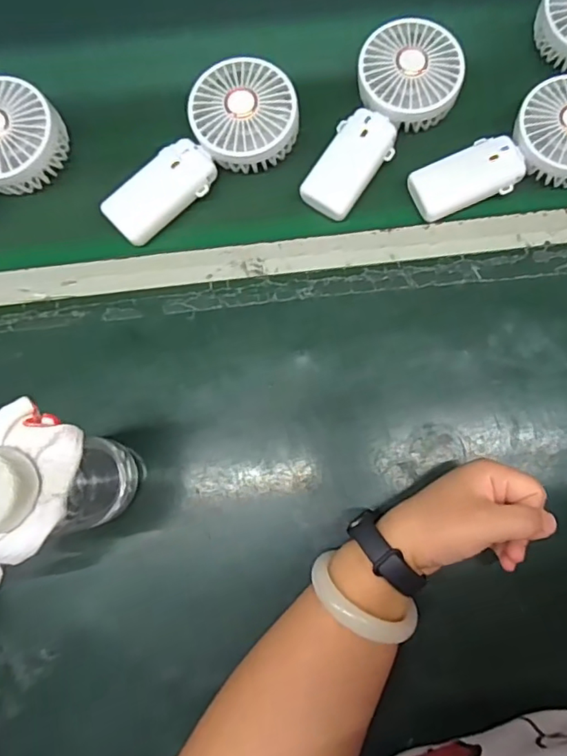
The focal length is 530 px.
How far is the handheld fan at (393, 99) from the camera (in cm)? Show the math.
Edges: (429, 20), (339, 221)
Physical size ~ 18.8 cm
Size in the image = sqrt((429 - 339)**2 + (221 - 20)**2) = 220 px
Depth = focal length * physical size / size in the image = 530 * 18.8 / 220 = 45.3 cm
